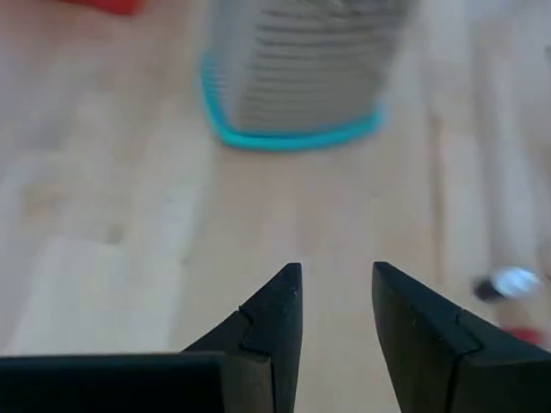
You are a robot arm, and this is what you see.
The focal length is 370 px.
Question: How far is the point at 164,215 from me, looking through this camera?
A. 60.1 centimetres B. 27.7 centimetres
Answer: B

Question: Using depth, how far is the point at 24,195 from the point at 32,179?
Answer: 1.3 centimetres

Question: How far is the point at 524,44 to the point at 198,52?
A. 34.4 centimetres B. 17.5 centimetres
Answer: A

